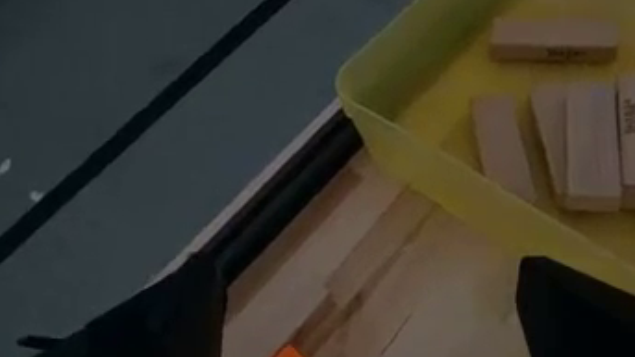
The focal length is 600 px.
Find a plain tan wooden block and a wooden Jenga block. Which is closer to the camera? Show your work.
Plain tan wooden block: pixel (593, 143), depth: about 31.2 cm
Wooden Jenga block: pixel (565, 39), depth: about 37.2 cm
Depths: 31.2 < 37.2
Answer: plain tan wooden block
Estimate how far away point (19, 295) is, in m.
1.44
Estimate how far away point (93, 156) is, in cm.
163.7
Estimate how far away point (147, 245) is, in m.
1.44
